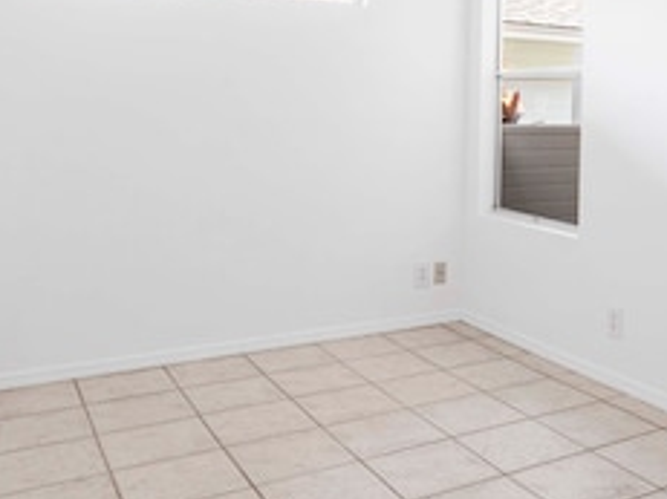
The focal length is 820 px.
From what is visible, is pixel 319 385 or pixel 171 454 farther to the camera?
pixel 319 385

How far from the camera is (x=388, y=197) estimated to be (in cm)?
472

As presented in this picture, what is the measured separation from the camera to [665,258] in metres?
3.31

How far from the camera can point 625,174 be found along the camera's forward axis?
351cm

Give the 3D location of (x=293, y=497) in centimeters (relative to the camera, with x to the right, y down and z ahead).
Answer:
(-9, 79, 293)

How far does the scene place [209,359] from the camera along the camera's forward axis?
450cm

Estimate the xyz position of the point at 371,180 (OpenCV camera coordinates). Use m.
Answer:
(0.23, -0.40, 4.67)

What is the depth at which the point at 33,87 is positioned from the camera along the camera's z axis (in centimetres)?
403

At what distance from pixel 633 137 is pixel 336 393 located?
5.77 feet

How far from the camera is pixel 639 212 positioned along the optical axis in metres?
3.44

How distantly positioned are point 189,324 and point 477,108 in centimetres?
192

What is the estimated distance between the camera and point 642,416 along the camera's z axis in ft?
11.1

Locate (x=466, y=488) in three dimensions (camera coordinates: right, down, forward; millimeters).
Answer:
(467, 792, 2879)

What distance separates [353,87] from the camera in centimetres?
454

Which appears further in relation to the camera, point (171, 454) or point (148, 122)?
point (148, 122)

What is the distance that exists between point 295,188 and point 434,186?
2.73 feet

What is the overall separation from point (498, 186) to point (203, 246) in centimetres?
164

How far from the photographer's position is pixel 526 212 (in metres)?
4.50

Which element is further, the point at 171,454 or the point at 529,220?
the point at 529,220

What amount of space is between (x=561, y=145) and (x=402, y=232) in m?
1.10

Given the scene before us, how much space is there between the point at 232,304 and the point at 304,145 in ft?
2.91
